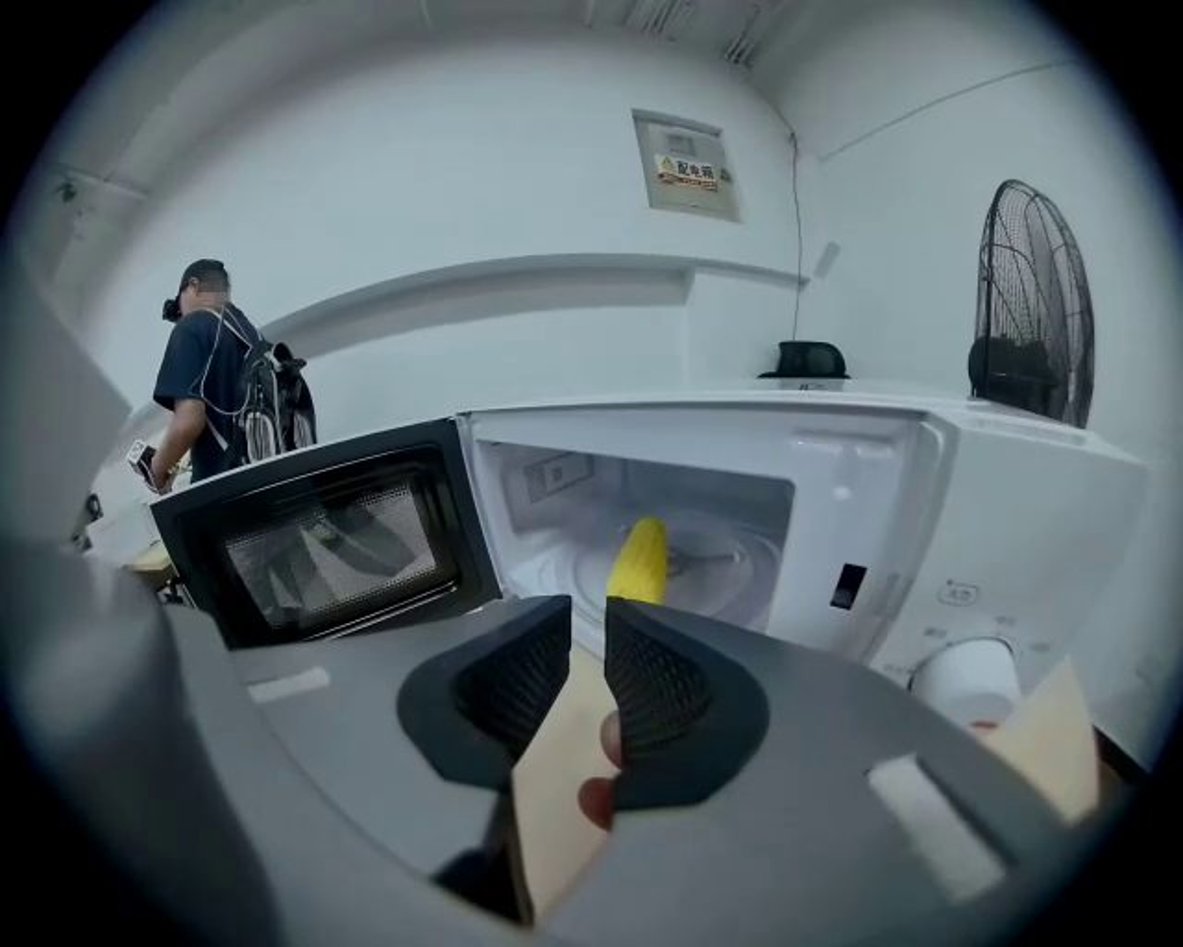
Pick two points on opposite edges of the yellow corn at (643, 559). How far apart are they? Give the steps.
Real span ~ 5.2 cm
Edge pixels: (617, 556), (669, 562)
Apparent span = sqrt((669 - 617)**2 + (562 - 556)**2) = 52 px
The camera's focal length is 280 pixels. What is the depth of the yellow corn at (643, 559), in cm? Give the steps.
Distance = focal length * real span / apparent span = 280 * 5.2 / 52 = 28.0 cm
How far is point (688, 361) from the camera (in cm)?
115.4
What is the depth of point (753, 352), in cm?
110.9
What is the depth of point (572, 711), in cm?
20.6
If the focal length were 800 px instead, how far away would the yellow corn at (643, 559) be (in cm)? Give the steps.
Distance = focal length * real span / apparent span = 800 * 5.2 / 52 = 80.0 cm
